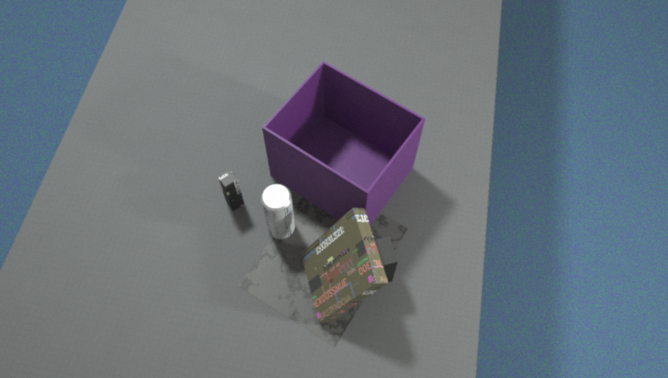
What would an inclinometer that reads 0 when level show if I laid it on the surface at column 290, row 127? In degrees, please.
90
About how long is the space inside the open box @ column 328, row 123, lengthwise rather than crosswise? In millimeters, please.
218
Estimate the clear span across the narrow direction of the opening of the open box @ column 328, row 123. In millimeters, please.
177
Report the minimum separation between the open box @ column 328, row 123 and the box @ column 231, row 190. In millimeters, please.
76
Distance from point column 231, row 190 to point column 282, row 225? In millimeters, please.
117
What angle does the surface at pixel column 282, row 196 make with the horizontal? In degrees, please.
0
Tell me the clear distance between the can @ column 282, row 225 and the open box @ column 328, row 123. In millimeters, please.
51
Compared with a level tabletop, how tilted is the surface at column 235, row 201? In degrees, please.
90
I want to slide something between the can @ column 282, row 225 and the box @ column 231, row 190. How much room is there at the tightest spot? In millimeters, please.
63
